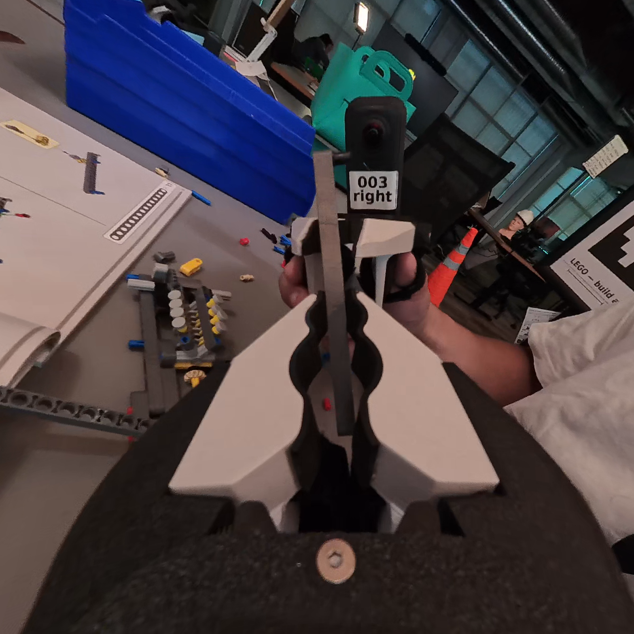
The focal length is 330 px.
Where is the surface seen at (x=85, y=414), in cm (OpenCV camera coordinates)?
(-10.4, 4.5, 15.6)

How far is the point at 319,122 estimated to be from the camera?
1.20 m

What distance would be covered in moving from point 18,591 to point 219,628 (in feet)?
0.46

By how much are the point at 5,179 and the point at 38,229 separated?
0.06 meters

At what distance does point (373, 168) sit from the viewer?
0.860ft

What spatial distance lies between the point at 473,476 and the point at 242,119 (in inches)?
17.06

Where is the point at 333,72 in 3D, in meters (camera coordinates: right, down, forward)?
(0.074, -0.880, 1.224)

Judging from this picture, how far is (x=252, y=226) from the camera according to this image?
0.43m

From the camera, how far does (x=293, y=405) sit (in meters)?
0.08

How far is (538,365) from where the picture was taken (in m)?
0.36

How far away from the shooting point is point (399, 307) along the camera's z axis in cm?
27.6

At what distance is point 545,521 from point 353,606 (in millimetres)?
38

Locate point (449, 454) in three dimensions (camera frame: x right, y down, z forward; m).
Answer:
(0.029, 0.030, 0.067)

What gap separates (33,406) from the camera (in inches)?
5.59

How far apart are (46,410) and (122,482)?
0.11m

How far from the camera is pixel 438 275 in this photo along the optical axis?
223.0 cm

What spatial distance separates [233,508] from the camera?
6.2cm
